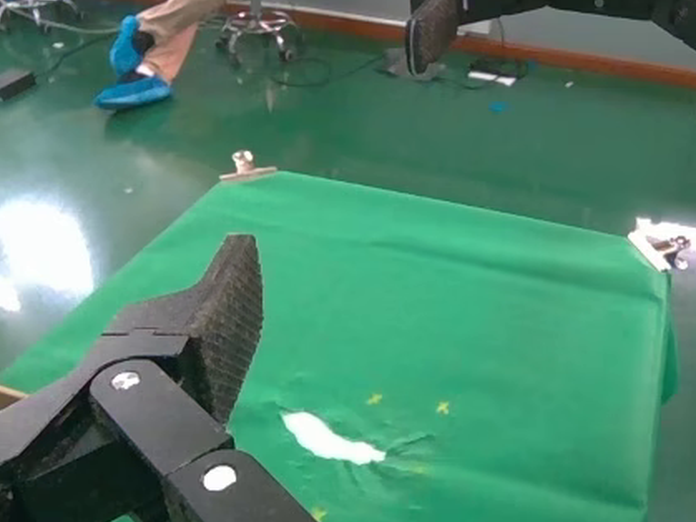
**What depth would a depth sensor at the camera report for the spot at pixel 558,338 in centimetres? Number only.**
74

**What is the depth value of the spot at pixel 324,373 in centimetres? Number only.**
72

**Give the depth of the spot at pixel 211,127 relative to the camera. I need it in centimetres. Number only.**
270

